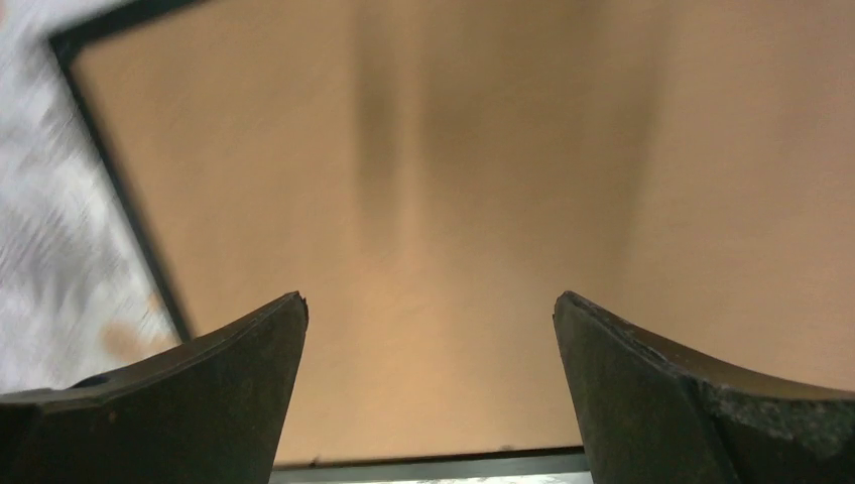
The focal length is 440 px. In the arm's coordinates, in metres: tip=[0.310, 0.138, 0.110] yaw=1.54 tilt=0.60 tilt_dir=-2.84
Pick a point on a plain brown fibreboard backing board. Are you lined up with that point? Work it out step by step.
Plain brown fibreboard backing board: pixel (432, 161)
Spot straight below the gripper: (472, 222)
Offset right in the picture ≈ -0.023 m
Offset up in the picture ≈ 0.034 m
Picture right, in the arm's axes = (cos(yaw), sin(yaw)) = (cos(1.54), sin(1.54)) = (0.031, 1.000)
Picture up, in the arm's axes = (-sin(yaw), cos(yaw)) = (-1.000, 0.031)
Move = offset right * picture right + offset up * picture up = -0.023 * (0.031, 1.000) + 0.034 * (-1.000, 0.031) = (-0.035, -0.022) m
New position = tip + move = (0.310, 0.138) + (-0.035, -0.022) = (0.275, 0.116) m
Distance to move = sqrt((-0.035)^2 + (-0.022)^2) = 0.041 m
Lined up (within 0.02 m)? 0.041 >= 0.02, so no
